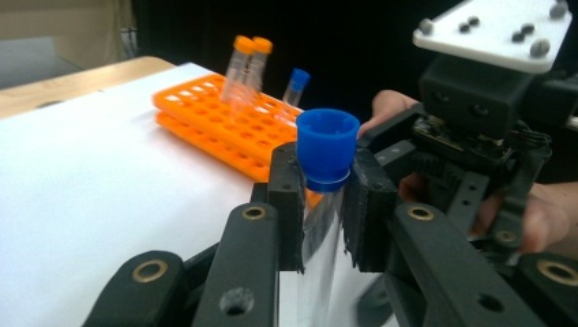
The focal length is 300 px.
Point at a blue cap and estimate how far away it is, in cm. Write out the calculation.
Position in the image: (319, 154)
Opposite edges: (327, 109), (327, 191)
Apparent span = 191 − 109 = 82 px
Actual span ≈ 2.4 cm
Depth = focal length × actual span ÷ apparent span = 300 × 2.4 ÷ 82 = 8.8 cm
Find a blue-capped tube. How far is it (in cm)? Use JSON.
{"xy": [326, 183], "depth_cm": 8.6}
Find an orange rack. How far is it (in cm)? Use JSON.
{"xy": [239, 132], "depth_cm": 33.1}
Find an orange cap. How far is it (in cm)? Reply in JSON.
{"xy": [243, 44], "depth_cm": 32.8}
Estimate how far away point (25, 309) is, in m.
0.193
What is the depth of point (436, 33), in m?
0.145
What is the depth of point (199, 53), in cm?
133.3
